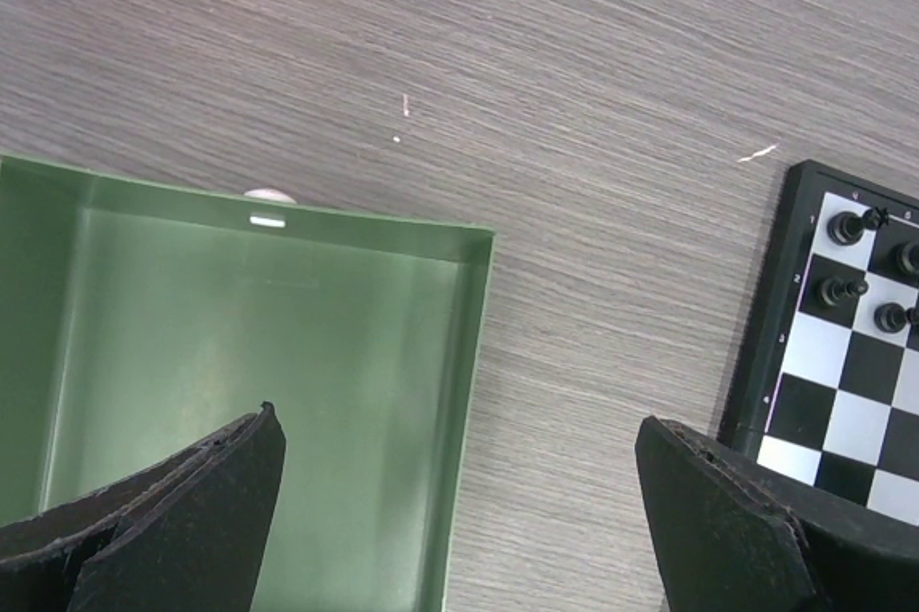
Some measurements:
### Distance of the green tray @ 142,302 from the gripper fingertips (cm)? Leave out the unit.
20.5

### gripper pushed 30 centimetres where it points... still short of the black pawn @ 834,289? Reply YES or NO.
NO

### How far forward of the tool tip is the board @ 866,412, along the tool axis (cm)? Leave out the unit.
9.9

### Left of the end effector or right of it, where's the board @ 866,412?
right

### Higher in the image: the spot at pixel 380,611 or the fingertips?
the fingertips

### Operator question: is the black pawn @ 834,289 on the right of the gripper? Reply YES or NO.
YES

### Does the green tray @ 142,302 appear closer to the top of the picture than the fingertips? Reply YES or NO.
YES

